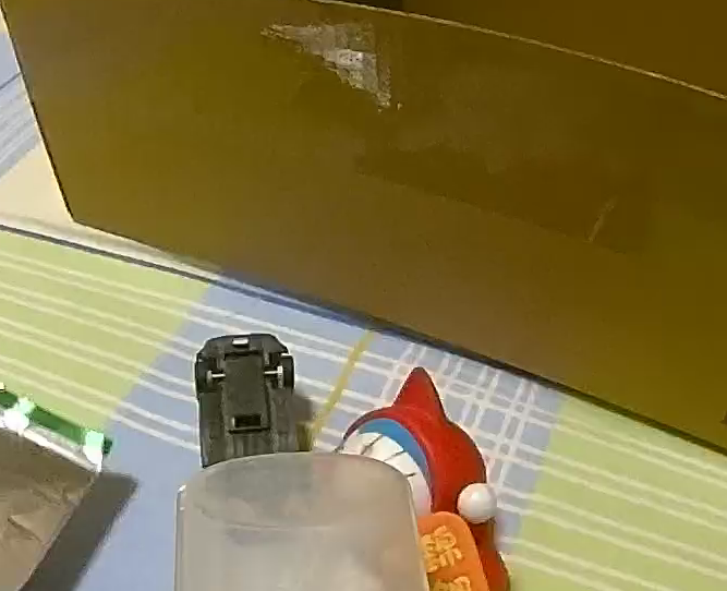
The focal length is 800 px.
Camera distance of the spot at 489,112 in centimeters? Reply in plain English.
Relative to the camera, the spot at 489,112 sits at a depth of 21.9cm.
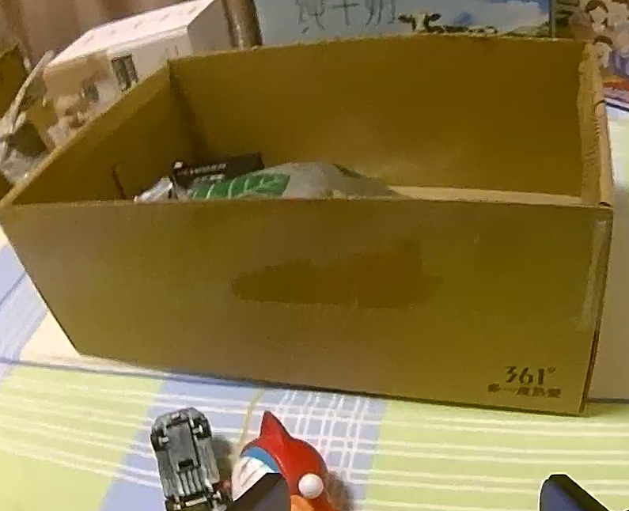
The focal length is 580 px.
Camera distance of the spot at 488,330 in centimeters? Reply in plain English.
Relative to the camera, the spot at 488,330 sits at a depth of 25.3cm.
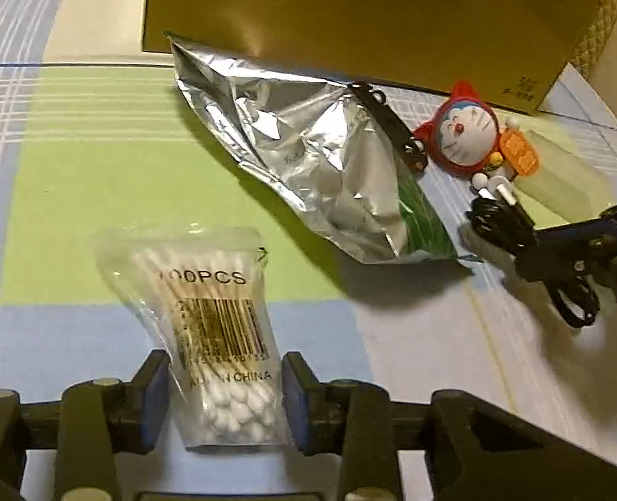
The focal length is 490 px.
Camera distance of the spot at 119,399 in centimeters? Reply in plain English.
Relative to the camera, the spot at 119,399 sits at a depth of 9.6cm.
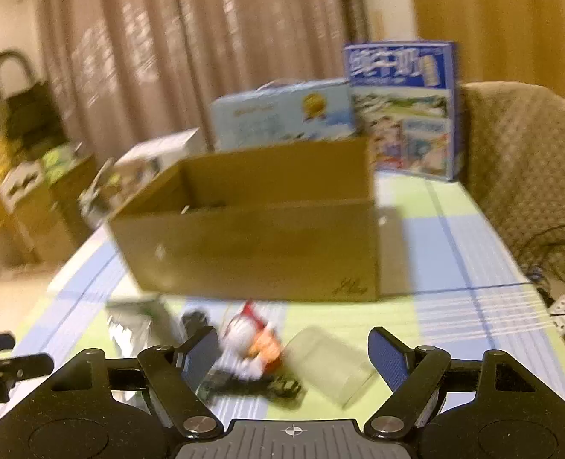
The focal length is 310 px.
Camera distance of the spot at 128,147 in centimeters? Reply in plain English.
Relative to the camera, the spot at 128,147 sits at a depth of 165.4cm.
